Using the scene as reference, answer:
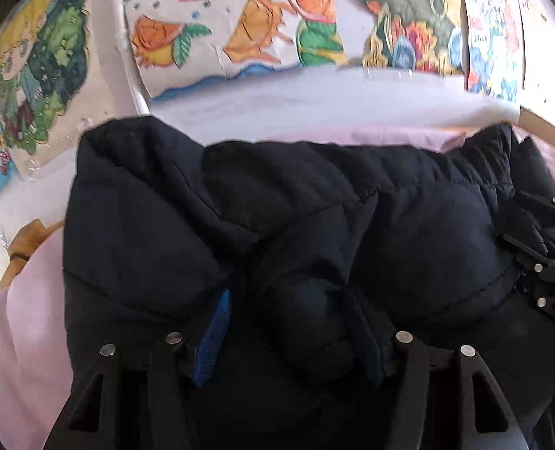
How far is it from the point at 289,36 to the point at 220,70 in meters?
0.09

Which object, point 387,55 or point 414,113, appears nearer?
point 387,55

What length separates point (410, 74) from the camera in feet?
0.87

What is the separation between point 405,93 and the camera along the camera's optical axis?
285mm

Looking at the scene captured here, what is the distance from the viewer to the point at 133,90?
0.19m

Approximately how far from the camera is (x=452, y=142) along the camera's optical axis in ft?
0.75

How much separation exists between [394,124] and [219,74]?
268 millimetres

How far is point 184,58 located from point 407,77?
0.31 m

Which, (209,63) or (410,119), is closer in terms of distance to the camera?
(209,63)

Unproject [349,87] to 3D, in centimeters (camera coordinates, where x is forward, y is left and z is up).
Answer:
(26.2, -9.3, 18.2)

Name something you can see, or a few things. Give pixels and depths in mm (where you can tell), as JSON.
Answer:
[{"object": "coat", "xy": [302, 210]}, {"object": "white wall", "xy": [321, 99], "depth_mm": 265}, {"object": "pink sheet", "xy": [34, 317]}]

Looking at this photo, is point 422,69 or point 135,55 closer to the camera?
point 135,55

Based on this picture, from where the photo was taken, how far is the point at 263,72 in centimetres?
22.2

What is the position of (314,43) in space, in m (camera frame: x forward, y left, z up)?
(0.214, -0.042, 0.213)

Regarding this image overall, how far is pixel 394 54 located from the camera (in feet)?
0.79

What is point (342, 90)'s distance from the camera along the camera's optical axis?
0.26 meters

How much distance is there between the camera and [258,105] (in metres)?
0.25

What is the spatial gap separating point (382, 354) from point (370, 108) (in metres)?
0.33
